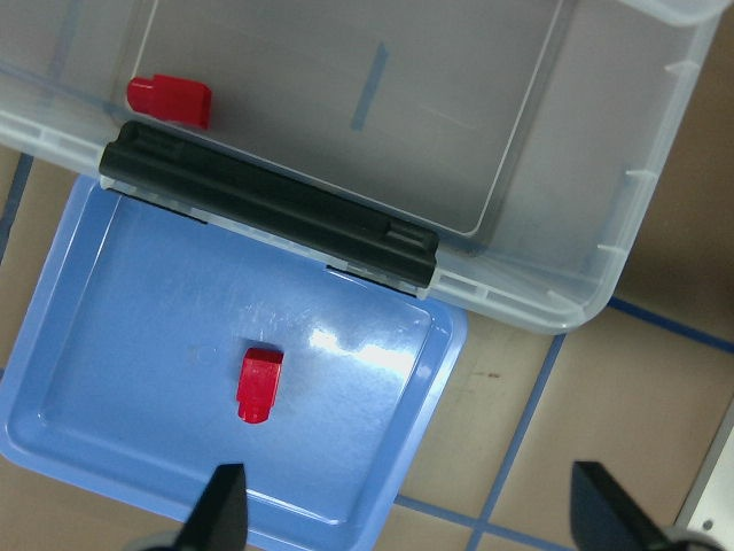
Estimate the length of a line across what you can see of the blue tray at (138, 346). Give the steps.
Real size ≈ 33.5 cm
Opposite edges: (28, 313), (416, 450)
Apparent size = √((416 − 28)² + (450 − 313)²) = 411 px
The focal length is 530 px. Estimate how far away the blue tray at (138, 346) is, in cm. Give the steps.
Depth = focal length × real size ÷ apparent size = 530 × 33.5 ÷ 411 = 43.2 cm
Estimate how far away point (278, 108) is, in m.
0.433
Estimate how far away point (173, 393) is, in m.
0.454
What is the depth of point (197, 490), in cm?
45.7
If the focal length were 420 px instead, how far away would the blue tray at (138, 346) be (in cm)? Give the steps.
Depth = focal length × real size ÷ apparent size = 420 × 33.5 ÷ 411 = 34.2 cm
